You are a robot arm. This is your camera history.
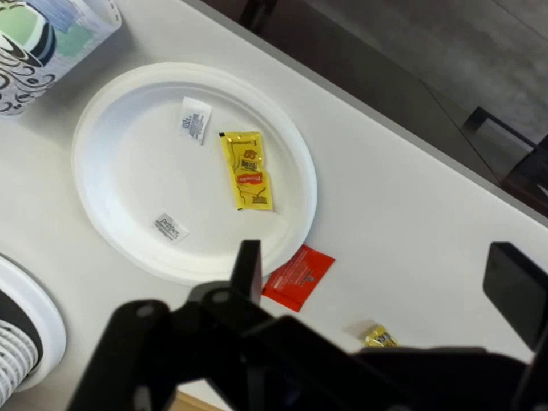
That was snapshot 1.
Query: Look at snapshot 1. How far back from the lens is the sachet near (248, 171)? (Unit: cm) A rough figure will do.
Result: 39
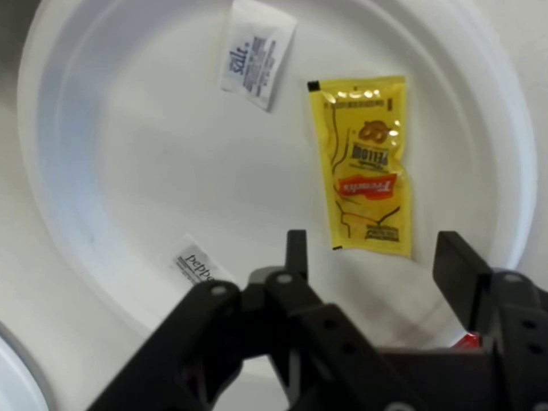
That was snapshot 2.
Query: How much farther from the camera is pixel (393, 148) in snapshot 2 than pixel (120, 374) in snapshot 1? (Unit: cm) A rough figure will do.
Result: 8
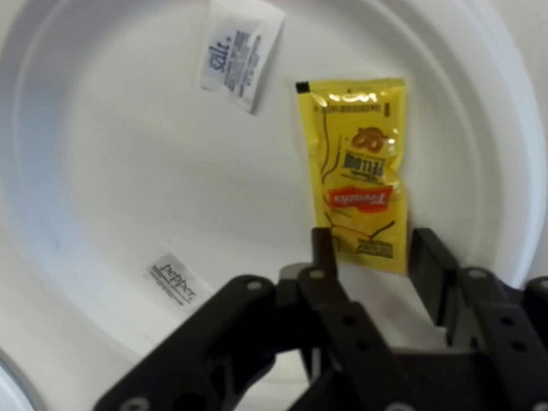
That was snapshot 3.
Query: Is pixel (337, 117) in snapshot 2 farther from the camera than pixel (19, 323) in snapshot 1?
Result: no
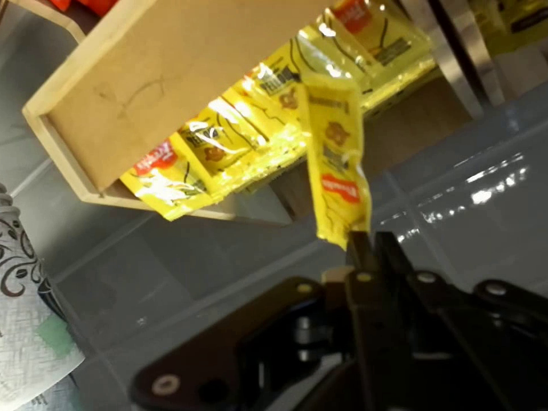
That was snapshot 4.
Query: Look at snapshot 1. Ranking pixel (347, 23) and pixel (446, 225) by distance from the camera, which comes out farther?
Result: pixel (347, 23)
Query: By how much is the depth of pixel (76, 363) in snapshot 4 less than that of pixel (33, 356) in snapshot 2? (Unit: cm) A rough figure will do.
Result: 5
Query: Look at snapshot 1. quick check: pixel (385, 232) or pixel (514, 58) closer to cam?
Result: pixel (385, 232)
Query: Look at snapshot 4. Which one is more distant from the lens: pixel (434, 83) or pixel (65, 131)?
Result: pixel (434, 83)
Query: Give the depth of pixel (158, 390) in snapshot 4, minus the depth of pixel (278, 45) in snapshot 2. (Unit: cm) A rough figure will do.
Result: -8
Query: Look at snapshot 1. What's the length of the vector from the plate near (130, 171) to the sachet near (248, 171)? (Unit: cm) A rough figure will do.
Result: 11
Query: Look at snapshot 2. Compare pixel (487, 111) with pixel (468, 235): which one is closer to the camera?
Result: pixel (487, 111)
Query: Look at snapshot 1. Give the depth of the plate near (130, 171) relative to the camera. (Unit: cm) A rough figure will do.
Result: 41
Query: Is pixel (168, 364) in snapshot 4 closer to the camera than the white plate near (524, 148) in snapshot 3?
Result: yes
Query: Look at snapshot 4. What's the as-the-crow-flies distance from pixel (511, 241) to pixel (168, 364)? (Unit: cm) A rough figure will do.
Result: 27
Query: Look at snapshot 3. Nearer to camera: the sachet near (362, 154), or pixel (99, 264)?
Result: sachet near (362, 154)
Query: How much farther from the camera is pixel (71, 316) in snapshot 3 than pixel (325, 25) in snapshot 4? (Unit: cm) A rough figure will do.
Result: 11
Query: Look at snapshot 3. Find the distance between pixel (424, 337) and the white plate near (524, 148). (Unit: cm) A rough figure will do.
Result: 9
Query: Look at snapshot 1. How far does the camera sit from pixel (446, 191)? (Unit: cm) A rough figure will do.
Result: 37
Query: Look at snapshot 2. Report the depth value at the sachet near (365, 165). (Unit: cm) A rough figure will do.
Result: 17
